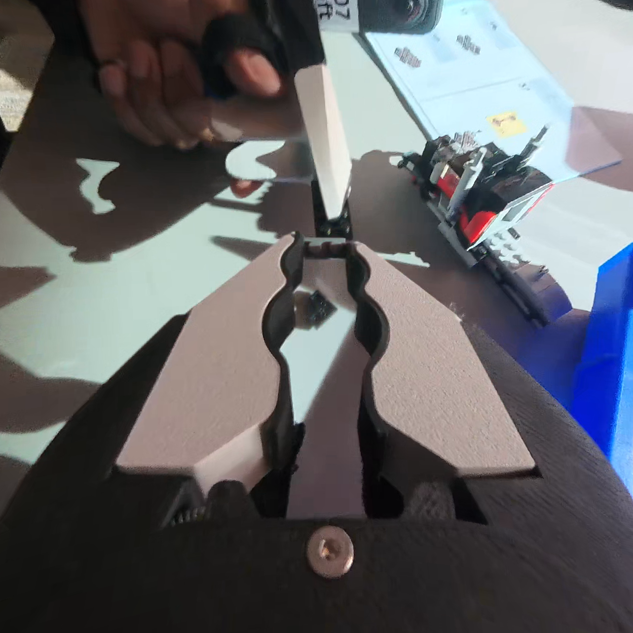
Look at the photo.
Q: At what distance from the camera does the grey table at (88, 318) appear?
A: Roughly 20.9 centimeters
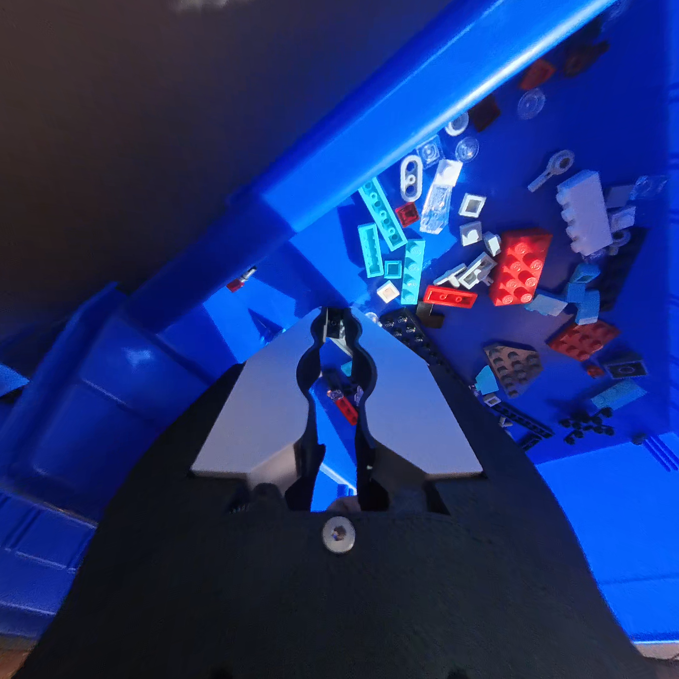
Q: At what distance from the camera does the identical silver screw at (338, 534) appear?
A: Roughly 5.3 centimeters
